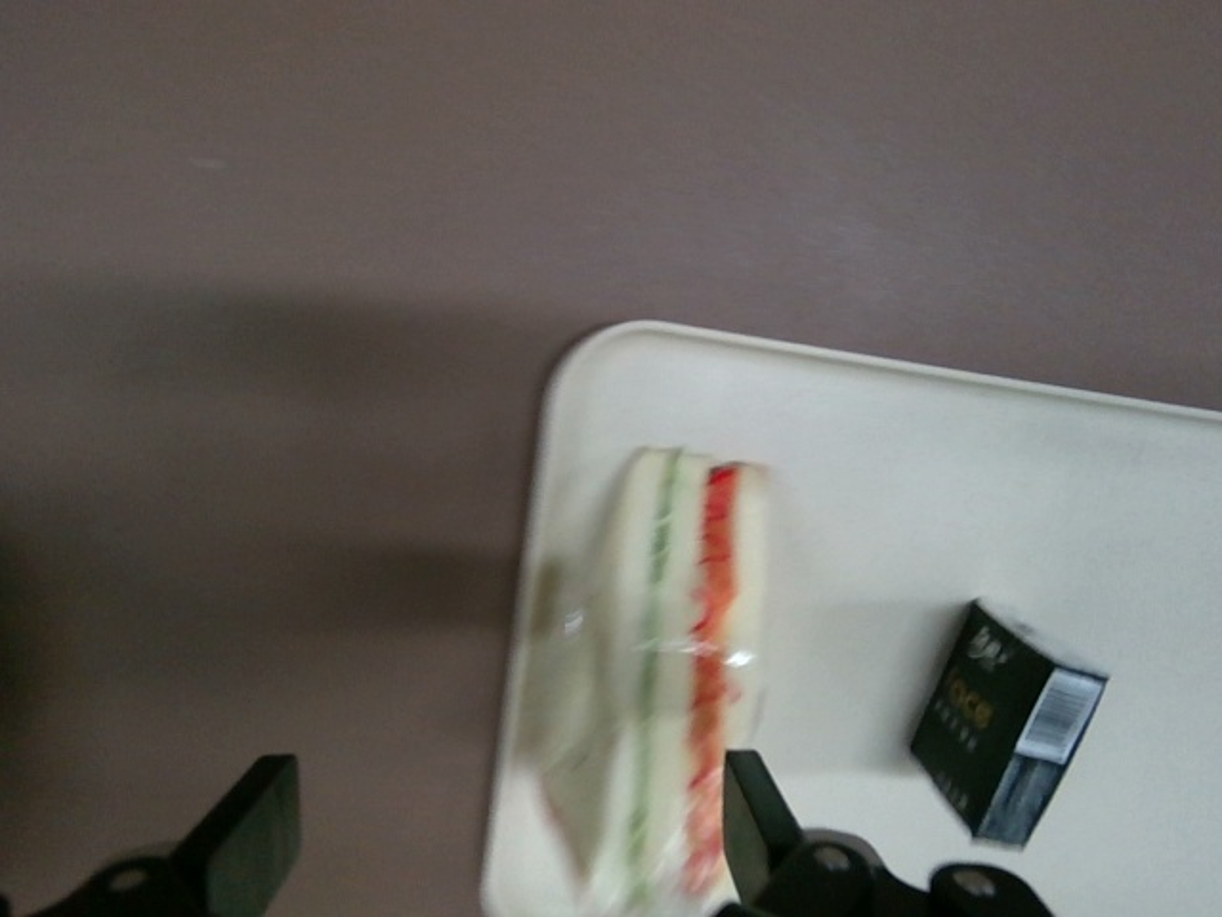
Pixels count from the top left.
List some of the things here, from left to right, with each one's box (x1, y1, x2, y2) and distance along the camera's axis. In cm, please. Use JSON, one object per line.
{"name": "white tray", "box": [483, 323, 1222, 917], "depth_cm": 29.2}
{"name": "wrapped sandwich", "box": [544, 449, 766, 917], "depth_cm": 23.2}
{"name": "small black box", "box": [911, 600, 1107, 846], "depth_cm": 27.3}

